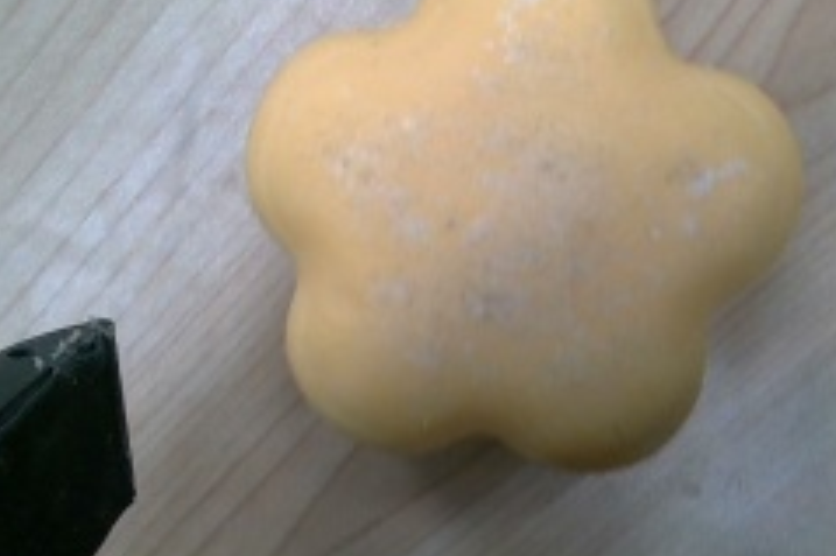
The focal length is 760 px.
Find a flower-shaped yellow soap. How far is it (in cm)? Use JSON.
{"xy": [522, 183], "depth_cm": 8.1}
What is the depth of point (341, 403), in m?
0.089
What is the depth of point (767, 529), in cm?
12.2
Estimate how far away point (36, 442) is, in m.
0.072
